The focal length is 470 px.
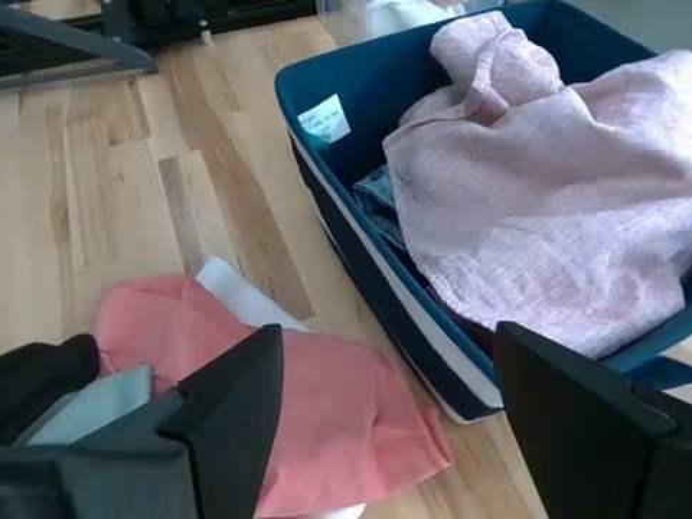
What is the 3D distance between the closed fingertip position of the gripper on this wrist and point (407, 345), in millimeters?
205

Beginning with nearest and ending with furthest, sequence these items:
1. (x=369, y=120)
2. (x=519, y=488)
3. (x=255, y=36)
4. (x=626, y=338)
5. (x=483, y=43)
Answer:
(x=626, y=338)
(x=519, y=488)
(x=483, y=43)
(x=369, y=120)
(x=255, y=36)

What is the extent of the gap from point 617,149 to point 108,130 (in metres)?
0.485

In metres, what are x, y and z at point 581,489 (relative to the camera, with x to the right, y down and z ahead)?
(0.037, 0.036, 0.073)

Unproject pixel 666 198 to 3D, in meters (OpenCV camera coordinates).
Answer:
(0.187, -0.036, 0.268)

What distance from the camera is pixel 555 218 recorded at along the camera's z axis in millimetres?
271

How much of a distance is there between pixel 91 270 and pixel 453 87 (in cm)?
33.9

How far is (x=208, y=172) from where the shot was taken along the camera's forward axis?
0.470m

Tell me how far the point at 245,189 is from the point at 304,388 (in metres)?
0.238

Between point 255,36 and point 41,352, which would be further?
point 255,36

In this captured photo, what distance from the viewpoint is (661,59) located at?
0.303 m

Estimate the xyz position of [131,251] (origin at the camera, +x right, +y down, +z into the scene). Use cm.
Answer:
(-18.7, -0.7, 41.0)

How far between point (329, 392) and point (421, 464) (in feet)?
0.214

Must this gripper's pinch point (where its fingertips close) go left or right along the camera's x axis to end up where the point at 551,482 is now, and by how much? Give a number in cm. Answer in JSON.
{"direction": "right", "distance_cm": 2.4}

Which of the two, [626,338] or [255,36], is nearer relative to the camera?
[626,338]

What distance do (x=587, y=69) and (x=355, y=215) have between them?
0.913 feet

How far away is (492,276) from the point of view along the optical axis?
0.256 metres

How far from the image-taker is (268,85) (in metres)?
0.558

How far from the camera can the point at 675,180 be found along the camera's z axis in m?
0.266

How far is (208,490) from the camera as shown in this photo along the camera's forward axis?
6.3 cm

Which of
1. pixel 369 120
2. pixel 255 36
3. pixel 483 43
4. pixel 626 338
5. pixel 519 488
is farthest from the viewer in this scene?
pixel 255 36

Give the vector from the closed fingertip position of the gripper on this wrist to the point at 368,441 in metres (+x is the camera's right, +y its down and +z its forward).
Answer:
(0.000, 0.082, 0.148)

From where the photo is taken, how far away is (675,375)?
0.263 metres

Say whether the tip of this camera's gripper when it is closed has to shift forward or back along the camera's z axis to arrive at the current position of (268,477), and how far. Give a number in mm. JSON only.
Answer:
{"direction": "forward", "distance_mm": 138}

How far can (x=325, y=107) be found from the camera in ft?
1.226

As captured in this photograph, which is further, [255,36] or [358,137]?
[255,36]

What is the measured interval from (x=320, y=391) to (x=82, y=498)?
24.8cm
